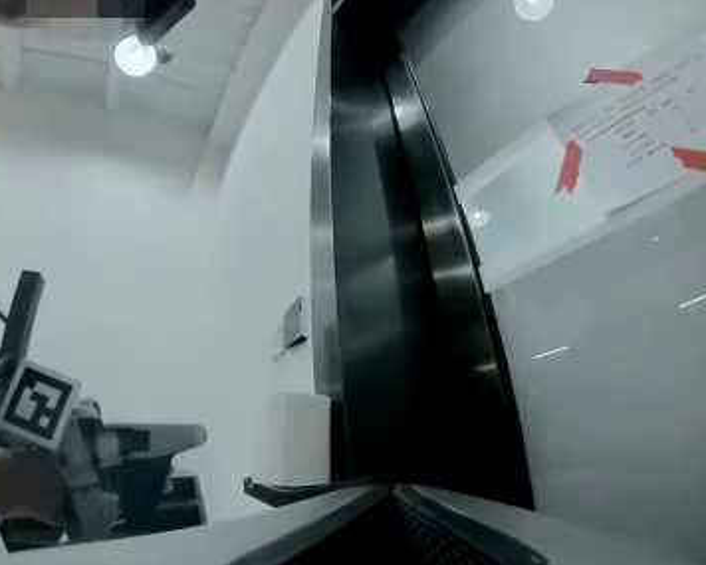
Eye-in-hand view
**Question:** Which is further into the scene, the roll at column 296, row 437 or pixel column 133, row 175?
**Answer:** pixel column 133, row 175

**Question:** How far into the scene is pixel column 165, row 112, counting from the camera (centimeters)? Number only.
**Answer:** 438.4

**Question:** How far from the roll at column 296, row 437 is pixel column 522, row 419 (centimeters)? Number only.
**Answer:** 31.2

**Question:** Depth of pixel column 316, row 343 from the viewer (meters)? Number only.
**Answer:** 0.424

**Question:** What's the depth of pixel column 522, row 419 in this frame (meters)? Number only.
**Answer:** 0.353

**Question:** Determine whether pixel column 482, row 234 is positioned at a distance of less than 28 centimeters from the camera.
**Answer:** No.

